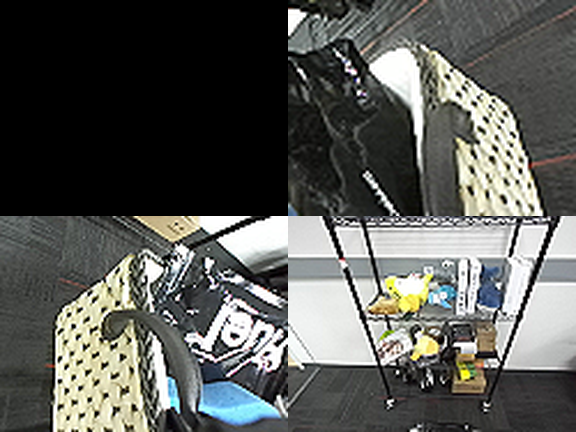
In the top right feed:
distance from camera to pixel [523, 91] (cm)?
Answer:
74.2 cm
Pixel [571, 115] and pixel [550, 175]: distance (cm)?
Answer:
15.6 cm
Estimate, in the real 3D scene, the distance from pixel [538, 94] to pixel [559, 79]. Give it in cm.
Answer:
6.0 cm
